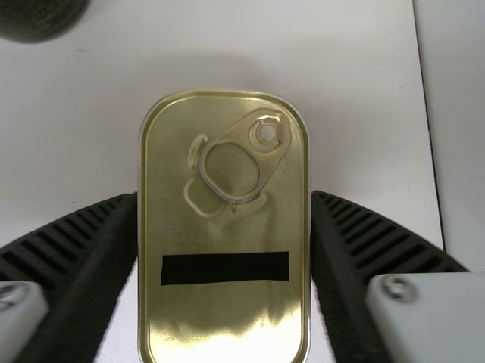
Query: From this vantage point, how far off is the dark bottle?
Result: 4.5 in
Query: Please estimate the real-world length of the black strip @ (217, 268), taking its longest visible dimension.
Result: 1.6 in
